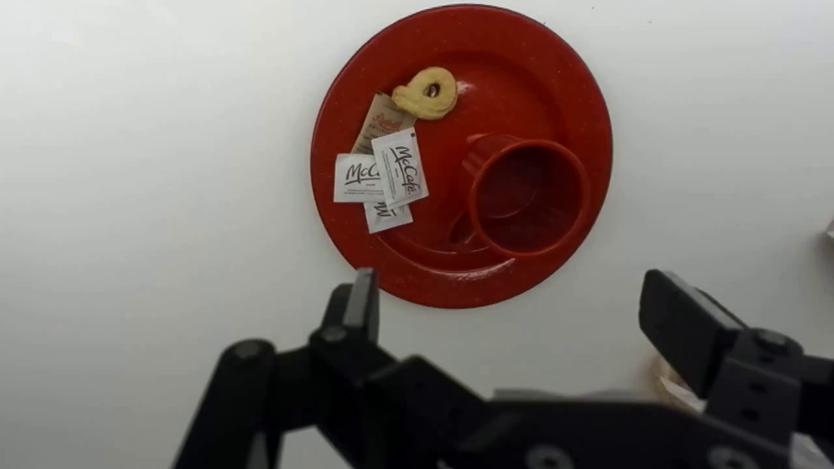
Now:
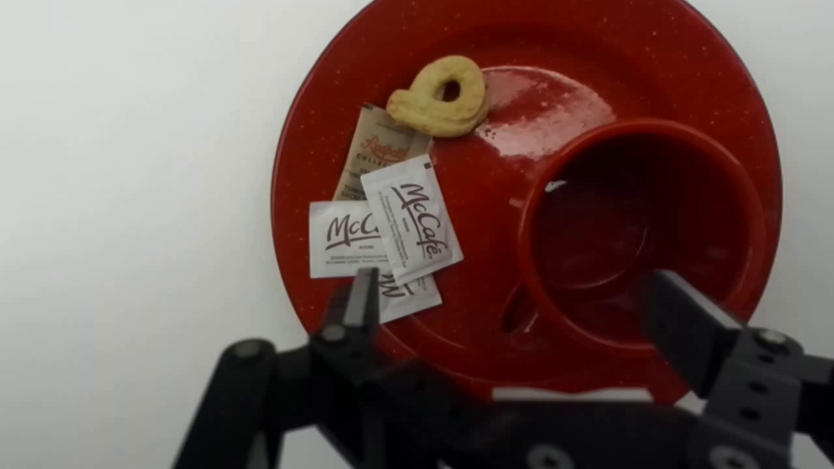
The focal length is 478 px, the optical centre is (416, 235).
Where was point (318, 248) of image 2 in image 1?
[340, 183]
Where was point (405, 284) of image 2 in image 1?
[392, 209]
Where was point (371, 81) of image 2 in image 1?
[383, 77]
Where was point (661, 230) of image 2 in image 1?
[545, 188]
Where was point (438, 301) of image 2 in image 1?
[410, 220]
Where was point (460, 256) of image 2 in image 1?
[426, 194]
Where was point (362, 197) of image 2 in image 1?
[370, 152]
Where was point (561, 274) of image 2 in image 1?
[486, 209]
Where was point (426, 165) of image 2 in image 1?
[412, 135]
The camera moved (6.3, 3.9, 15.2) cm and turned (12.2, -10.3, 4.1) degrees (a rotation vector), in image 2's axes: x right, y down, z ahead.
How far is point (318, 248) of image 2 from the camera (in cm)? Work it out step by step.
Same point in image 1: (340, 183)
Lens distortion: small
Corrected for the turn = (340, 183) rotated by (-12.2, 10.3, -4.1) degrees = (427, 288)
Parallax in x = 427 - 318 = 109 px
Pixels from centre = 427 - 416 = 11 px
Depth = (focal length * move right - pixels from centre * move ahead) / parallax = (478 * 6.3 - 11 * 15.2) / 109 = (3011.4 - 167.2) / 109 = 2844.2 / 109 = 26.1 cm
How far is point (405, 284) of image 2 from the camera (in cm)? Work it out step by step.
Same point in image 1: (392, 209)
Lens distortion: small
Corrected for the turn = (392, 209) rotated by (-12.2, 10.3, -4.1) degrees = (481, 311)
Parallax in x = 481 - 405 = 76 px
Pixels from centre = 481 - 416 = 65 px
Depth = (focal length * move right - pixels from centre * move ahead) / parallax = (478 * 6.3 - 65 * 15.2) / 76 = (3011.4 - 988) / 76 = 2023.4 / 76 = 26.6 cm
